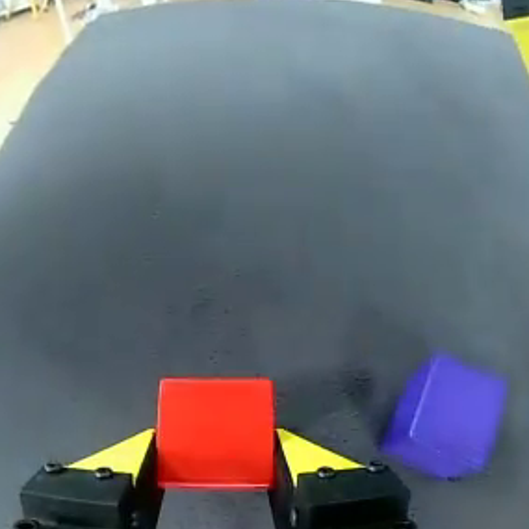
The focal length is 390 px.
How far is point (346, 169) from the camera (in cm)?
19.6
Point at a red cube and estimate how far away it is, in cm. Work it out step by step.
Location: (214, 425)
Opposite edges: (156, 434), (273, 434)
Apparent size = 273 - 156 = 117 px
Physical size ~ 2.9 cm
Depth = focal length * physical size / apparent size = 390 * 2.9 / 117 = 9.7 cm
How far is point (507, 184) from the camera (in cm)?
19.1
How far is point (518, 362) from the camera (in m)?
0.136
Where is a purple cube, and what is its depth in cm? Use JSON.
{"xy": [446, 422], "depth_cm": 10.0}
